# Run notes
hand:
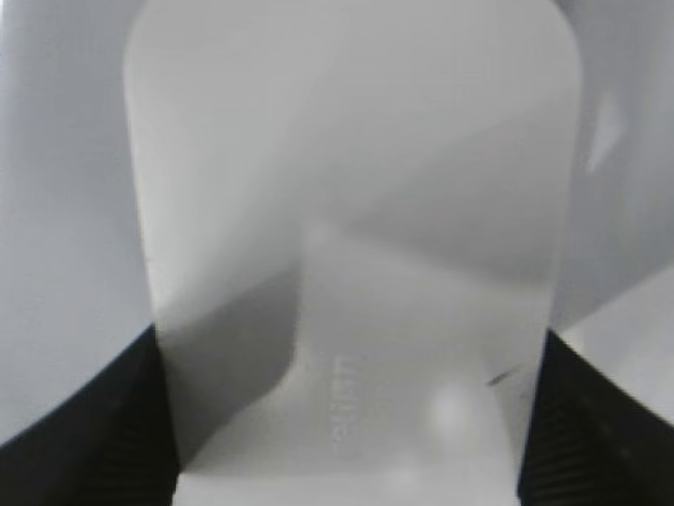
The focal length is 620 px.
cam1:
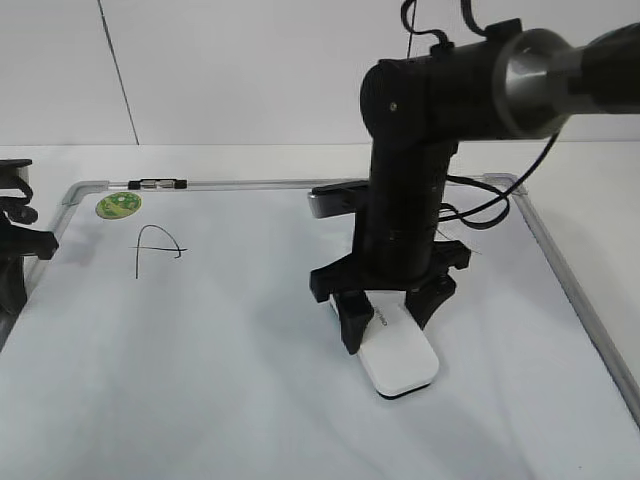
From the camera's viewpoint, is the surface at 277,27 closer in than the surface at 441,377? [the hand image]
yes

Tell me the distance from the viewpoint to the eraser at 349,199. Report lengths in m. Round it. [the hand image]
approximately 0.09 m

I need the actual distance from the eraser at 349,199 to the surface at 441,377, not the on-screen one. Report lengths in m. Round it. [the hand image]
approximately 0.04 m

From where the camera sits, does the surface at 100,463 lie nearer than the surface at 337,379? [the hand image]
yes

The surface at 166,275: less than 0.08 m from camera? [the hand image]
no

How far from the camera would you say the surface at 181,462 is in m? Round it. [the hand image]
approximately 0.11 m

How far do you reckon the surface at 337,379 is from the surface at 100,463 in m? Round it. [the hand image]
approximately 0.04 m

